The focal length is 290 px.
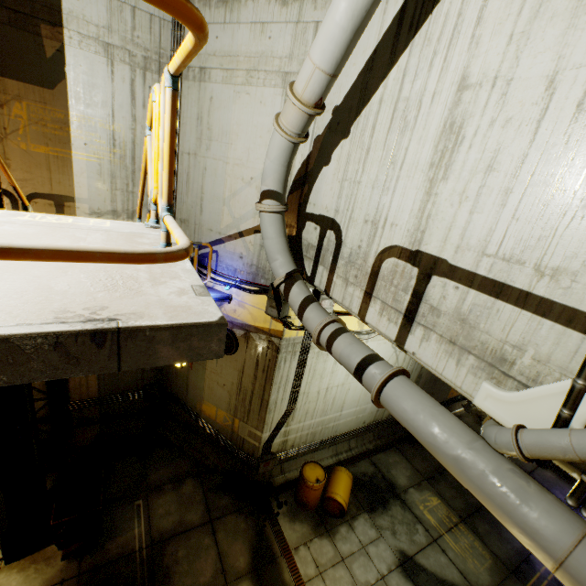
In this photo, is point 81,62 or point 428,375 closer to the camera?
point 81,62

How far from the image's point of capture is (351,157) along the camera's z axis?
16.7 feet

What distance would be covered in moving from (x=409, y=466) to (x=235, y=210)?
1121cm

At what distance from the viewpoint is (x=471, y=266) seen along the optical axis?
3.38 metres

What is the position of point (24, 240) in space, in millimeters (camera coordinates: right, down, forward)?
(-1942, -380, 2117)

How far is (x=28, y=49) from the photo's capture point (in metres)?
5.93

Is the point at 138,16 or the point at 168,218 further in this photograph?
the point at 138,16

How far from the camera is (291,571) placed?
24.5 feet

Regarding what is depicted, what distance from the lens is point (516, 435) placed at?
2.70 m

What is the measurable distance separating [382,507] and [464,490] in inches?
141

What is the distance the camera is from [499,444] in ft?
9.30

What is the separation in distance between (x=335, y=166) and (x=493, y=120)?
8.94ft

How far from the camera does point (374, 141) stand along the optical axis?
4617mm

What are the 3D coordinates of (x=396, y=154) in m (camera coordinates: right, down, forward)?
(1.51, -2.02, 4.26)

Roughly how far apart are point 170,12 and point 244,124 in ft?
20.4

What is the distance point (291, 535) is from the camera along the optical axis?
27.1ft

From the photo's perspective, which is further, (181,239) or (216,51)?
(216,51)

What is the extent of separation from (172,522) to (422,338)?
28.2ft

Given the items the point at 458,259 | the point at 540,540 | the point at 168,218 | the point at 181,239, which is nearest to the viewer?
the point at 181,239

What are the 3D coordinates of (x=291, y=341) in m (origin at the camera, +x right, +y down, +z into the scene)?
(-0.04, 1.31, 7.83)

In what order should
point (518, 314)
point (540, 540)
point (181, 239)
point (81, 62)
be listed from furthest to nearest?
point (81, 62) → point (518, 314) → point (540, 540) → point (181, 239)

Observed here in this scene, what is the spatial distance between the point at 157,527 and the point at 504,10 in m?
11.9

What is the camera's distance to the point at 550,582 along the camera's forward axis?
27.6ft
